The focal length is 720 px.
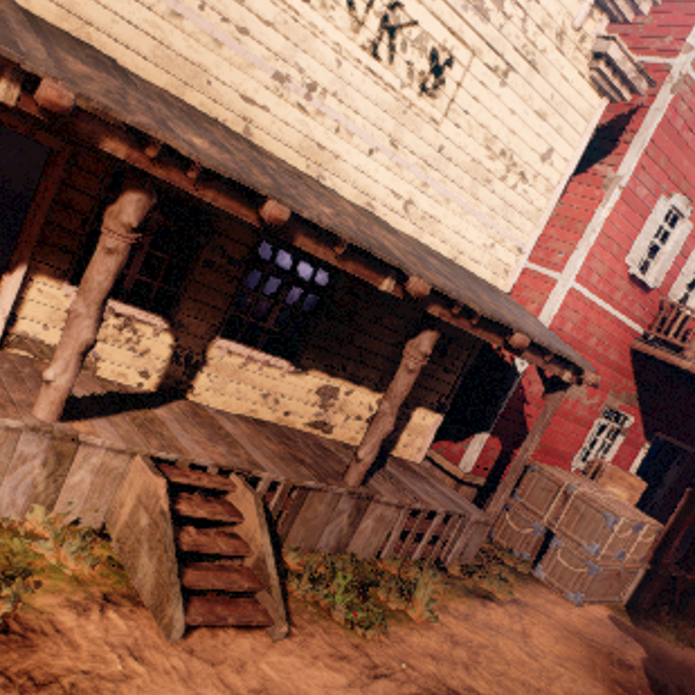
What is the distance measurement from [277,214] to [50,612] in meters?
3.86

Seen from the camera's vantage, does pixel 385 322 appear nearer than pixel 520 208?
Yes

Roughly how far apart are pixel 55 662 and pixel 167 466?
8.37ft

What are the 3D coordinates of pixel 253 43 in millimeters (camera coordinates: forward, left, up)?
(8460, 1036, 3275)

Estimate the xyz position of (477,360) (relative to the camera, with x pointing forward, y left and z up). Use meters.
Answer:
(14.09, -2.55, -0.35)

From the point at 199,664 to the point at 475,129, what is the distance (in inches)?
319

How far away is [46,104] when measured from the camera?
209 inches

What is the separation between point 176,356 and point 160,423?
4.46 ft

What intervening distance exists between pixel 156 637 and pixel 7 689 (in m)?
1.45

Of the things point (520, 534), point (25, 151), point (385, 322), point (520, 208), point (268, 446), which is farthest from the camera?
point (25, 151)

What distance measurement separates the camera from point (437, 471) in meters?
14.1

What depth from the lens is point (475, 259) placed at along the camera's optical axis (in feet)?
37.9

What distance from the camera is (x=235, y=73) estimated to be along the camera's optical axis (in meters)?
8.44

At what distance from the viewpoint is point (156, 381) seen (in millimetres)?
9151

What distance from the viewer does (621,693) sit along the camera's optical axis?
366 inches

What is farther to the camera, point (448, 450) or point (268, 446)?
point (448, 450)

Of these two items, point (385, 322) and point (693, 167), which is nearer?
point (385, 322)

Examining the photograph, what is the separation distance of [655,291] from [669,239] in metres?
1.06

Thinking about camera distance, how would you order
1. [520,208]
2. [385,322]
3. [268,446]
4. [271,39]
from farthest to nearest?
[520,208], [385,322], [268,446], [271,39]

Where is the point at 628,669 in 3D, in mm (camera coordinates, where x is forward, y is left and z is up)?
(10348, -4283, -4925)

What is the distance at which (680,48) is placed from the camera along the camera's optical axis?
13.0 m

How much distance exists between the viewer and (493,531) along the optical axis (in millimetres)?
13726

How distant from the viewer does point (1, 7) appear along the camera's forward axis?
6381mm
